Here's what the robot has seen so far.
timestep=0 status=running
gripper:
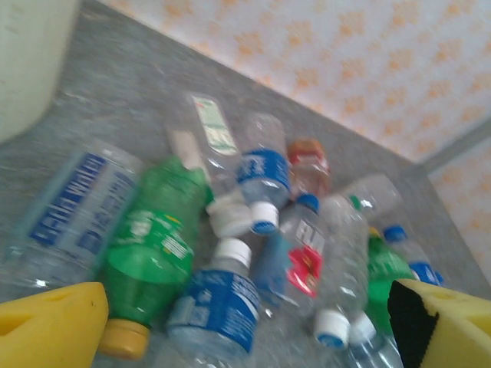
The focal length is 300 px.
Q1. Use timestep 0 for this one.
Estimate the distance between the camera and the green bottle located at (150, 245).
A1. 20.7 cm

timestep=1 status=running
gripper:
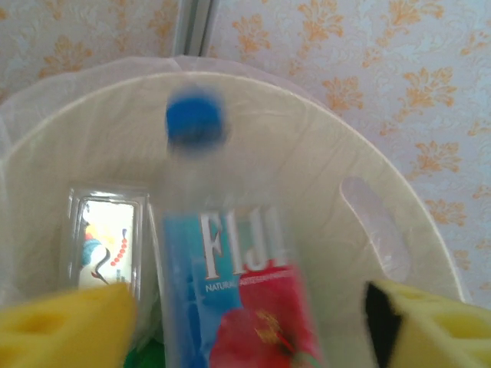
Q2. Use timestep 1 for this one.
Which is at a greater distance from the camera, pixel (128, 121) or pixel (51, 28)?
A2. pixel (51, 28)

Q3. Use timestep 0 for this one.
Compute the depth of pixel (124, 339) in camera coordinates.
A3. 18.2 cm

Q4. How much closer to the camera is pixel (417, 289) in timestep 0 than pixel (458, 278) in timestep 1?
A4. 10.4 cm

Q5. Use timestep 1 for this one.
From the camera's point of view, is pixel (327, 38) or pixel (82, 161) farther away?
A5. pixel (327, 38)

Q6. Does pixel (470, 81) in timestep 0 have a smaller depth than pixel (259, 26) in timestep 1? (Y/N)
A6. N

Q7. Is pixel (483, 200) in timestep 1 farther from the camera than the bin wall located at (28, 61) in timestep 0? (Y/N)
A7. Y

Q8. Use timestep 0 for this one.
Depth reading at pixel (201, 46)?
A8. 54.7 cm

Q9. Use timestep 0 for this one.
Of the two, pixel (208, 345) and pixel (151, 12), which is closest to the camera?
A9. pixel (208, 345)

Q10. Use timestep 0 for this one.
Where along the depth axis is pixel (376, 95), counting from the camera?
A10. 66.7 cm

